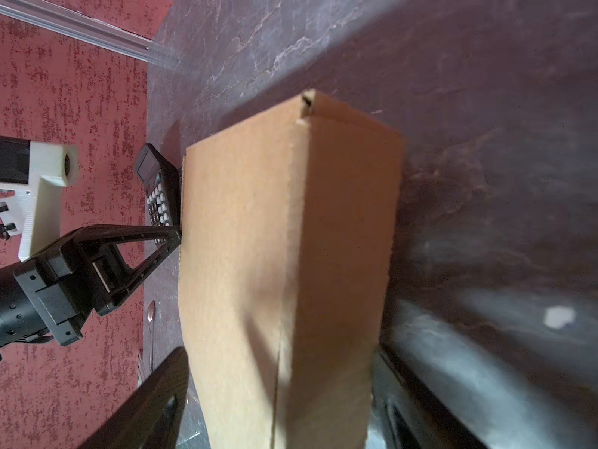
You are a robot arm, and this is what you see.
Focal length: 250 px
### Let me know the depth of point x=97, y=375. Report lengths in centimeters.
Looks like 61 centimeters.

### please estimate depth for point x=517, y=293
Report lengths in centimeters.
About 9 centimeters.

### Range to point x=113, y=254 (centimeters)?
I'd say 21 centimeters.

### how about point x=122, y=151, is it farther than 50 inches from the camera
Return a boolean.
False

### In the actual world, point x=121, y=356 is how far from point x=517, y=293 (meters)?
My estimate is 0.84 meters.

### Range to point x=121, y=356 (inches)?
Looks like 25 inches.

